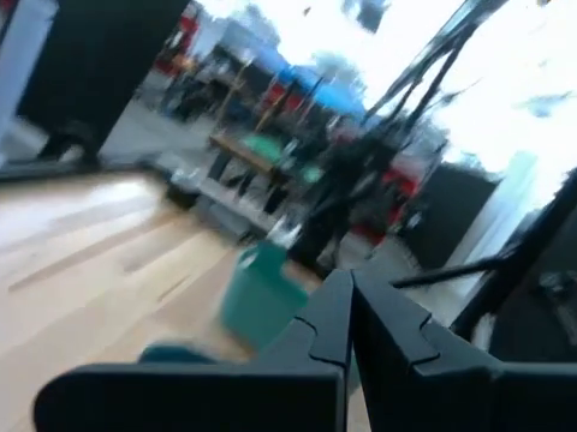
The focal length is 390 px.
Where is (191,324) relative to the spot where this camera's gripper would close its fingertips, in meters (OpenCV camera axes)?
(-0.124, 0.099, 0.326)

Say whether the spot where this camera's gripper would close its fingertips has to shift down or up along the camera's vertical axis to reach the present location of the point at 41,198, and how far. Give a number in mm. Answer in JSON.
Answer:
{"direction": "up", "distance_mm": 42}

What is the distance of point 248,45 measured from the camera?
16.760ft

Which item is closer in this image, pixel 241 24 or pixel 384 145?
pixel 384 145

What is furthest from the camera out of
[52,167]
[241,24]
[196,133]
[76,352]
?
[196,133]

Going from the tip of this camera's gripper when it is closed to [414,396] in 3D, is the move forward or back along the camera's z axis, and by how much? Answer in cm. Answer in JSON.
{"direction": "back", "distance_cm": 5.1}

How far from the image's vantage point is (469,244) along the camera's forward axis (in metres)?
4.157

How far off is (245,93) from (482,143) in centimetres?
303.9

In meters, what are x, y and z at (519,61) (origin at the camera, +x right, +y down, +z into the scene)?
(2.200, -1.471, 3.523)

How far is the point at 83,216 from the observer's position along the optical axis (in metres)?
0.523

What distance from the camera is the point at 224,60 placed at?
526.4 cm

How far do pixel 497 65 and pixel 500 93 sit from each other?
397 mm

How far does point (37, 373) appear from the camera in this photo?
0.954 ft

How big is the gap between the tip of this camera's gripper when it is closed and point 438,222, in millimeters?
4837

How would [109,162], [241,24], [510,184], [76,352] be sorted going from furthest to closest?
[241,24] → [510,184] → [109,162] → [76,352]

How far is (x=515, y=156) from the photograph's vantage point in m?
3.841

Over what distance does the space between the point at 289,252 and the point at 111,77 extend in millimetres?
2758

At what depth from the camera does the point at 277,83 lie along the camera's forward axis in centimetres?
499.8

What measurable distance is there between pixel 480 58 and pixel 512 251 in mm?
3737

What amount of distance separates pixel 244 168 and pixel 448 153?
10.897 feet

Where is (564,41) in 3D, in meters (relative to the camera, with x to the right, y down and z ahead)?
(2.494, -1.585, 3.314)

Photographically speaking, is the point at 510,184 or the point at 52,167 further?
the point at 510,184

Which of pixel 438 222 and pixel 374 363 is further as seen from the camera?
pixel 438 222

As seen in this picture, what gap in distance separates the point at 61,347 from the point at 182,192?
16.42 inches

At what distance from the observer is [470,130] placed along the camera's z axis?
4092mm

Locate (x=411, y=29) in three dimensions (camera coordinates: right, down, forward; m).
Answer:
(1.412, -2.138, 4.348)

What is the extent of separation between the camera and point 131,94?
10.807 feet
